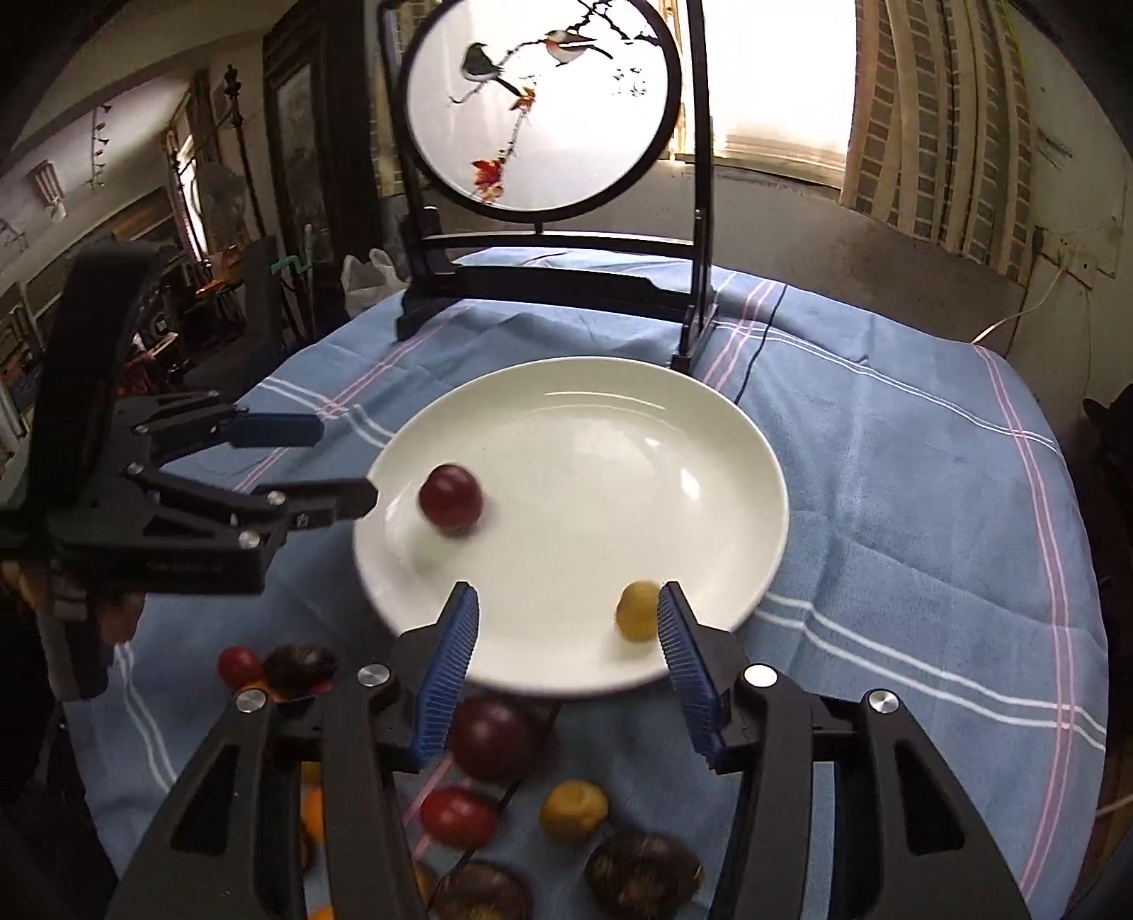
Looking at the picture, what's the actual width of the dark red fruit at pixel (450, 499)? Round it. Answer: My estimate is 0.04 meters.
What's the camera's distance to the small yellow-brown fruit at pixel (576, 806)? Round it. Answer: It's 0.14 meters away.
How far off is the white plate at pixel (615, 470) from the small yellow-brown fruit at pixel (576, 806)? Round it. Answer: The distance is about 0.20 meters.
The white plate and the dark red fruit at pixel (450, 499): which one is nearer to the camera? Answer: It looks like the dark red fruit is nearer.
